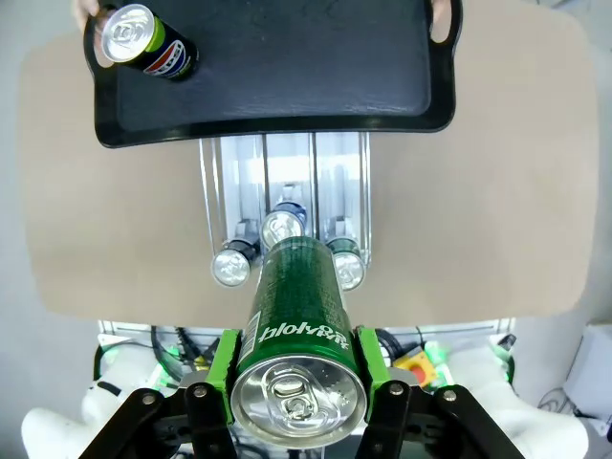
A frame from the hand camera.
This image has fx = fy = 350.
[INFO] the spot at pixel (x=418, y=175) depth value: 0.526m
[INFO] depth of the spot at pixel (x=216, y=203): 0.553m
[INFO] lens-to-spot at pixel (x=63, y=418) distance: 0.482m
[INFO] the spot at pixel (x=591, y=321) depth (from camera): 1.482m
[INFO] the spot at pixel (x=455, y=251) range from camera: 0.551m
[INFO] the spot at pixel (x=216, y=203) → the spot at pixel (x=86, y=193) length: 0.269m
[INFO] depth to the spot at pixel (x=86, y=193): 0.563m
